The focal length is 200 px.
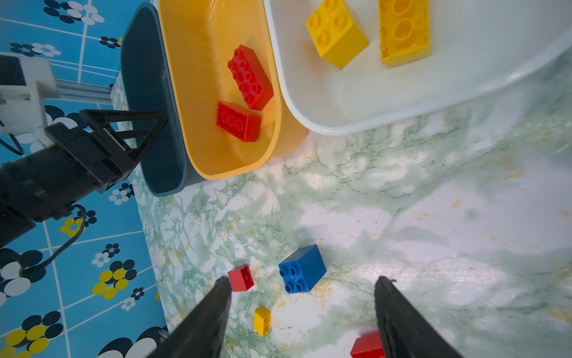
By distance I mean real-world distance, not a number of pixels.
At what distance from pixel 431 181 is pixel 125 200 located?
2.724ft

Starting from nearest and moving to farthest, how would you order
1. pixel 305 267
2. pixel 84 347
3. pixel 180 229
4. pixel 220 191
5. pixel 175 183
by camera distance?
pixel 305 267, pixel 220 191, pixel 175 183, pixel 180 229, pixel 84 347

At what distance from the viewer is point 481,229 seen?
0.492 ft

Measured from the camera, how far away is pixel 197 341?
60mm

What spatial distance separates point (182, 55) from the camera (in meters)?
0.259

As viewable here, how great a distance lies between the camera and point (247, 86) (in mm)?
238

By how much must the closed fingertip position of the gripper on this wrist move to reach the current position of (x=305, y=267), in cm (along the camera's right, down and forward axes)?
(0.5, 4.2, 11.8)

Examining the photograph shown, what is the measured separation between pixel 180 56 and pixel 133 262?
0.666 m

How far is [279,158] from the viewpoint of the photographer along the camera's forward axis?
25.4cm

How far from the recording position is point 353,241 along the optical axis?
21.1 cm

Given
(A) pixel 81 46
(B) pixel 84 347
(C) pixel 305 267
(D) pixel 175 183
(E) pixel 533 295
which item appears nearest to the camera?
(E) pixel 533 295

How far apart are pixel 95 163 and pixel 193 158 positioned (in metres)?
0.089

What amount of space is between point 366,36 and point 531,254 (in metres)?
0.194

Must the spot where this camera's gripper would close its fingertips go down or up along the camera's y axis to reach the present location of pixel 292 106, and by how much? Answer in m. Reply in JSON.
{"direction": "up", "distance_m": 0.099}

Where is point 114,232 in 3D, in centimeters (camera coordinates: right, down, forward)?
(-57.7, 16.7, 61.4)

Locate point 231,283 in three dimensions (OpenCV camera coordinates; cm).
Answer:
(-11.4, 16.7, 32.8)

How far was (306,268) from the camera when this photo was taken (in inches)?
8.35

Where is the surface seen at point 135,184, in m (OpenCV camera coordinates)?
(-0.484, 0.026, 0.582)

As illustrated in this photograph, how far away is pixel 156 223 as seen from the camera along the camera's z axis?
53.1 centimetres

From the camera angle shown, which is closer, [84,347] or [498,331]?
[498,331]

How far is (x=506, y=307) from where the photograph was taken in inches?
5.80

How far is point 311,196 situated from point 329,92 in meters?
0.107

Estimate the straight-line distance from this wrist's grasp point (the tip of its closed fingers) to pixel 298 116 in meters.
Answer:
0.106

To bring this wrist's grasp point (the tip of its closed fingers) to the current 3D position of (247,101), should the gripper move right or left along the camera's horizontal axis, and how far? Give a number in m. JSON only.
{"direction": "left", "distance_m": 0.063}

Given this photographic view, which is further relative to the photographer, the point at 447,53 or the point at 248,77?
the point at 248,77

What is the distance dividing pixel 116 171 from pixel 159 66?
9.65 inches
